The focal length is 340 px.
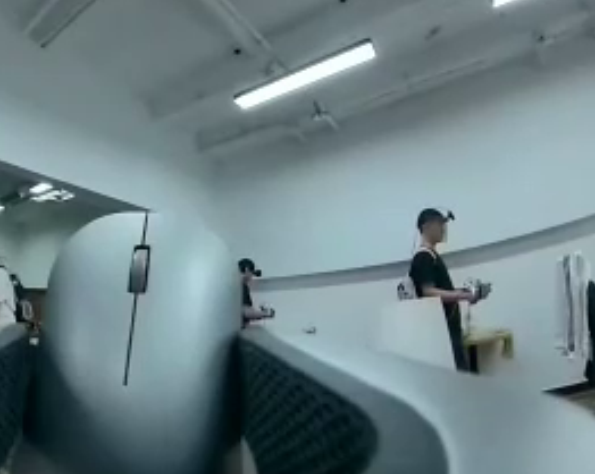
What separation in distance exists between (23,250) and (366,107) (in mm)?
5966

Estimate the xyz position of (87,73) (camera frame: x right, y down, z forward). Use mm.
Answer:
(-1964, -1606, 2665)

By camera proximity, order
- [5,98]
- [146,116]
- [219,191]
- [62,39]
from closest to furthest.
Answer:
[5,98], [62,39], [146,116], [219,191]

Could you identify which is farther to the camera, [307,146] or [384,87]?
[307,146]

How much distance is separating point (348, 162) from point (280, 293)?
5.706ft

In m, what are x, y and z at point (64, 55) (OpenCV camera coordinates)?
(-2.070, -1.706, 2.389)

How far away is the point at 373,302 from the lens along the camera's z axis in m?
4.066

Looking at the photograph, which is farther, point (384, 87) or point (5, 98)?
point (384, 87)

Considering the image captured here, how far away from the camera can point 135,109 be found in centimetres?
330.5

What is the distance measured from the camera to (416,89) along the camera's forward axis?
3817mm

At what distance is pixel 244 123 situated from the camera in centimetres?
422.3

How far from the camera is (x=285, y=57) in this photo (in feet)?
9.931

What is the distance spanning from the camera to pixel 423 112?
3.903m

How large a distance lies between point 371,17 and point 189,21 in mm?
1596

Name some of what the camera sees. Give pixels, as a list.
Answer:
- grey mouse (132, 407)

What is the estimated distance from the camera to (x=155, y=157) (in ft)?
11.704

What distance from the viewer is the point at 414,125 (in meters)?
3.934

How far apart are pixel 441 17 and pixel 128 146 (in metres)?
3.394
